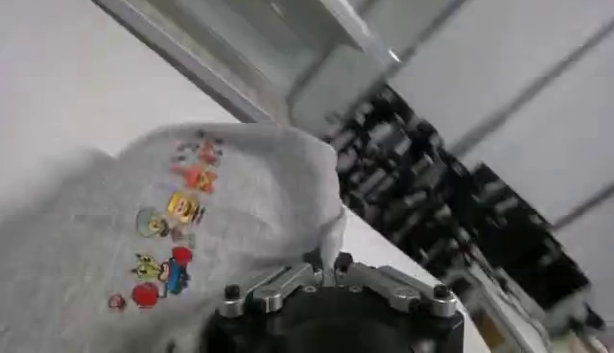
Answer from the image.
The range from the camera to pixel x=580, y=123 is 197.4 centimeters.
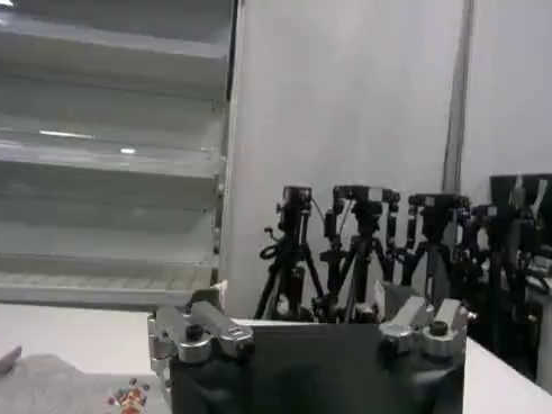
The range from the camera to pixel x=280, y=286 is 114.0 centimeters.
